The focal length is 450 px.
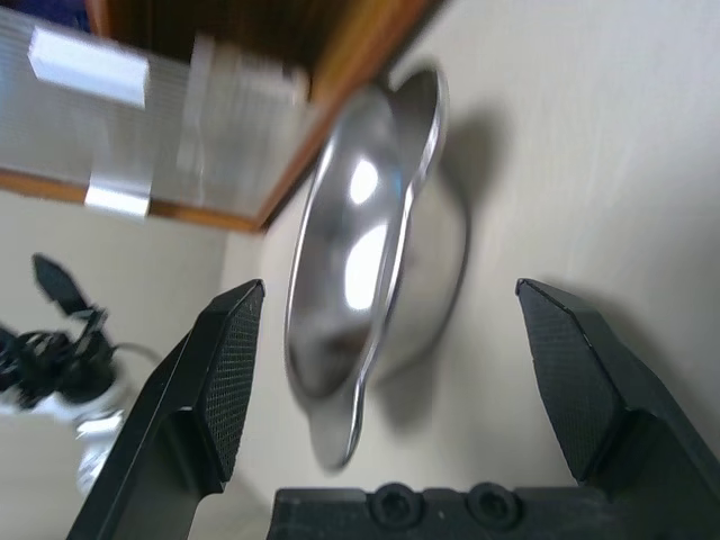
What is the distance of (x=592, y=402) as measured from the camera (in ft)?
0.245

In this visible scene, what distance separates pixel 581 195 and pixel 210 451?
11.4 cm

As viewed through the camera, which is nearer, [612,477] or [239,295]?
[612,477]

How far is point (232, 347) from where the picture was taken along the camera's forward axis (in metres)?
0.083

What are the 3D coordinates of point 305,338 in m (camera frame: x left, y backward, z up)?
(0.025, -0.230, -0.036)

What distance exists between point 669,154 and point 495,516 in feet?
0.304

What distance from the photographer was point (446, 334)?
0.170 meters

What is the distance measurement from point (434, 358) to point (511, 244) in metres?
0.056

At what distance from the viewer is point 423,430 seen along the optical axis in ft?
0.563

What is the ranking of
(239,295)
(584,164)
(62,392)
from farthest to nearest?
(62,392) → (584,164) → (239,295)

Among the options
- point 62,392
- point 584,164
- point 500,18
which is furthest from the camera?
point 62,392

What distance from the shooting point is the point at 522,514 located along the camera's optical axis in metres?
0.063

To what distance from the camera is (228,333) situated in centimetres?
8.2

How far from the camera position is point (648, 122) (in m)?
0.111

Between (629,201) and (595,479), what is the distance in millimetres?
70

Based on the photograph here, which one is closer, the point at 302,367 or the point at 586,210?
the point at 586,210

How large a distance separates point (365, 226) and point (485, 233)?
0.076 metres

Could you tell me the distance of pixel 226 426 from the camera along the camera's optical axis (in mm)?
77

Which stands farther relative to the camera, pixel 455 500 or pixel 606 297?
pixel 606 297

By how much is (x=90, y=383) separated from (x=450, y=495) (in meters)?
0.434

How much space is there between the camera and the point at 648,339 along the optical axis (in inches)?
4.01

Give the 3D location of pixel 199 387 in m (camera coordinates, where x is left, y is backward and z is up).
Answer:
(0.024, -0.070, -0.019)

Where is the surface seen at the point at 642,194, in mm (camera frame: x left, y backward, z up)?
(-71, -108, 19)
